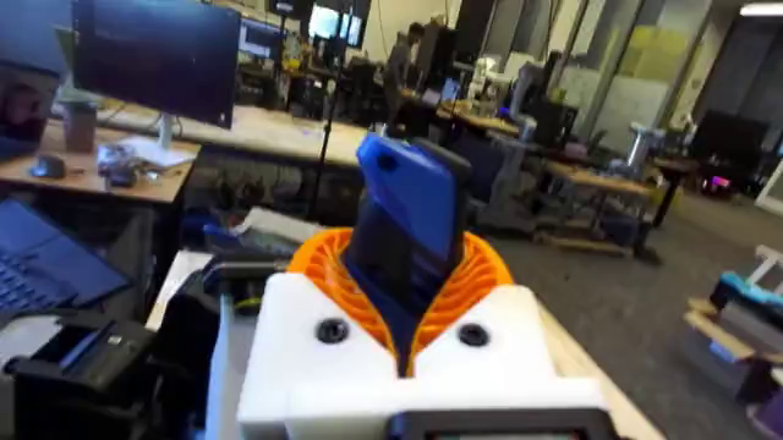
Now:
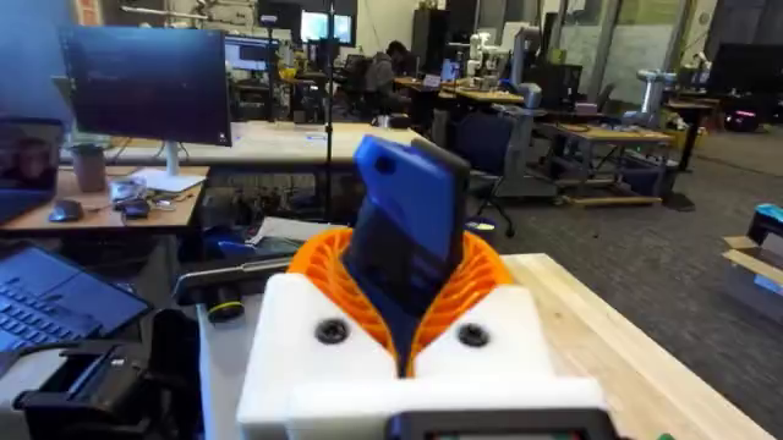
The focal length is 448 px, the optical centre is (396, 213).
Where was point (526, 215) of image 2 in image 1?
[504, 247]
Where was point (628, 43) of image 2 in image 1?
[624, 94]
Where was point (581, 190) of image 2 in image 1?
[559, 230]
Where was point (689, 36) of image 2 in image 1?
[681, 97]
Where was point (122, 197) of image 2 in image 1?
[109, 162]
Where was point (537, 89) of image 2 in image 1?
[533, 123]
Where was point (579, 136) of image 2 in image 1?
[565, 176]
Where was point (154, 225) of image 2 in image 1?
[138, 196]
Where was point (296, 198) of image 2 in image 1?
[281, 192]
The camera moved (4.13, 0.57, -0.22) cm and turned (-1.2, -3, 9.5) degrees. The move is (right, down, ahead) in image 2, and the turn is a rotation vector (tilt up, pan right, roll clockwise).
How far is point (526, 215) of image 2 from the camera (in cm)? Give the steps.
Same point in image 1: (504, 247)
Lens distortion: small
Without the rotation = (504, 247) rotated by (1.2, 3, -9.5) degrees = (532, 218)
Parallax in x = 532 - 526 = 6 px, too small to triangulate
Estimated depth ≈ 407.9 cm
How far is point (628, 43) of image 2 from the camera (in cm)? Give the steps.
Same point in image 1: (624, 94)
Lens distortion: small
Without the rotation = (624, 94) rotated by (1.2, 3, -9.5) degrees = (631, 41)
Parallax in x = 631 - 628 = 3 px, too small to triangulate
Estimated depth ≈ 591.1 cm
